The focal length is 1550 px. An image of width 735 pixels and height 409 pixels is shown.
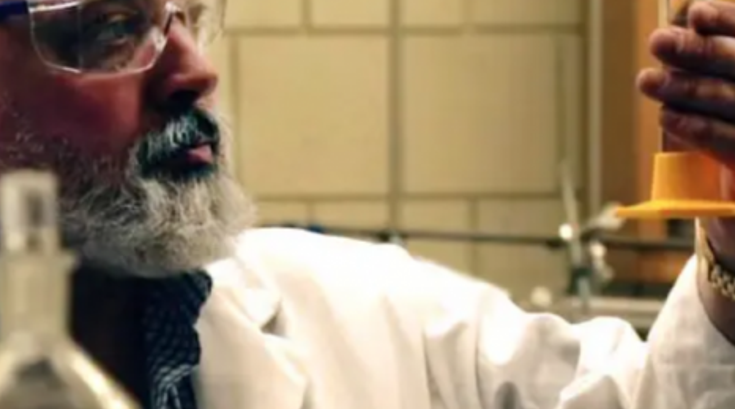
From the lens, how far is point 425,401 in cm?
144

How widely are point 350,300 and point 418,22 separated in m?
0.86

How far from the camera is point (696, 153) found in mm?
1038

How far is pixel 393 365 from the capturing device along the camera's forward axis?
1453 mm

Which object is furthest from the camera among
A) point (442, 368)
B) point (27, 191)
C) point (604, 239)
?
point (604, 239)

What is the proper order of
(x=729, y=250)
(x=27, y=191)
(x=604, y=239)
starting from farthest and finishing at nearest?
(x=604, y=239)
(x=729, y=250)
(x=27, y=191)

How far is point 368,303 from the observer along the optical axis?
1499 mm

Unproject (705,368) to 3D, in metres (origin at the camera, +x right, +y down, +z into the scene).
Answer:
(0.27, 0.13, 1.25)

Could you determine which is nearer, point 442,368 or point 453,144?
point 442,368

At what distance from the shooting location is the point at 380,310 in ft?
4.91

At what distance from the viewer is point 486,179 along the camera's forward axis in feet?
7.53

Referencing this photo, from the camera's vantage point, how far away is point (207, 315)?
1.44 meters

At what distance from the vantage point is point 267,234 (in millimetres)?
1590

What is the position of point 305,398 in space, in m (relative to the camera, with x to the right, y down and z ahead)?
(-0.06, 0.18, 1.40)

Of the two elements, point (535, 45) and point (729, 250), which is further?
point (535, 45)

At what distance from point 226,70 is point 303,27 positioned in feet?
0.43

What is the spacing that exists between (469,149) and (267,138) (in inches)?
11.8

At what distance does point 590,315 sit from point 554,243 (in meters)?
0.16

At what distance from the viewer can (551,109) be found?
231cm

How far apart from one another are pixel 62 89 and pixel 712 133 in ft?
1.90

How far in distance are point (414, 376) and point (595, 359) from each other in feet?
0.55

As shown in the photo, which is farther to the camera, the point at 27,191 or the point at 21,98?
the point at 21,98

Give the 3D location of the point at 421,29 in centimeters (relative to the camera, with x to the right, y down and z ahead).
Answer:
(8, -26, 228)
